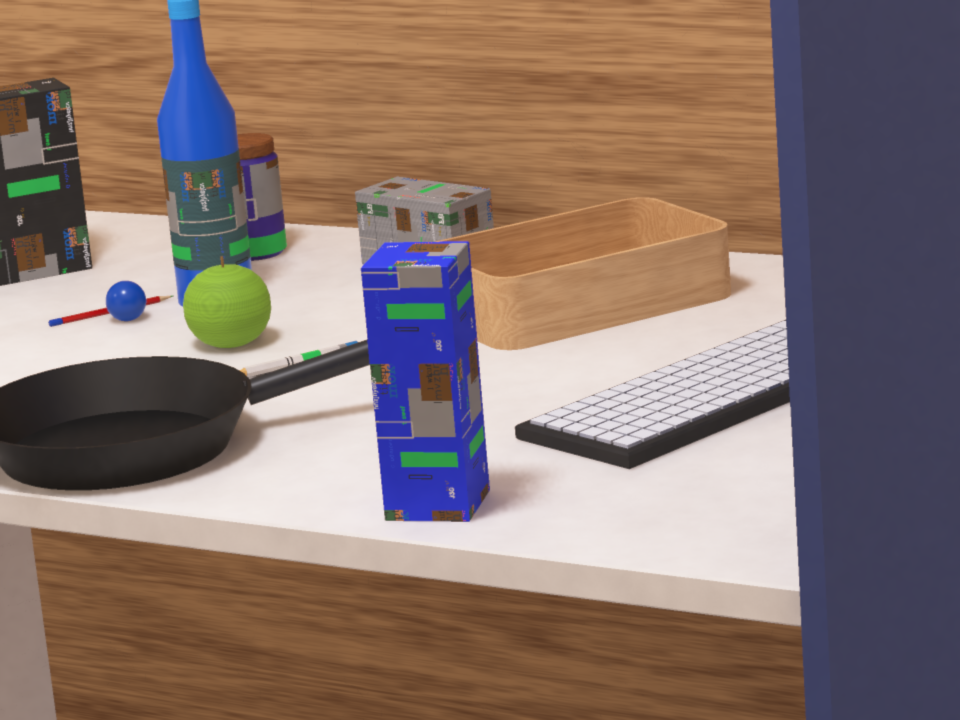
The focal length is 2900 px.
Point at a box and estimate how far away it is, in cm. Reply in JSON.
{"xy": [419, 212], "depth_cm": 288.1}
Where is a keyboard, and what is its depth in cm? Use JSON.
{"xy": [671, 403], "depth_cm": 240.5}
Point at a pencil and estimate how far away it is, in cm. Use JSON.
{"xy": [97, 312], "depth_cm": 284.7}
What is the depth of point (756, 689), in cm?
303.3
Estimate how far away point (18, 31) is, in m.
3.231
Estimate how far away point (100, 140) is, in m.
3.223
